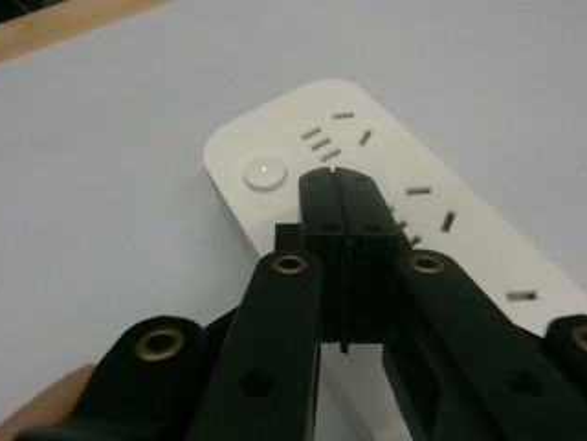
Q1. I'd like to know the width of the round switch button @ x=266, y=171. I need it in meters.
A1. 0.015 meters.

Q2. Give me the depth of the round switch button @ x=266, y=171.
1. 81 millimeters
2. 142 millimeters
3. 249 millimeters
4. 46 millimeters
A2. 2

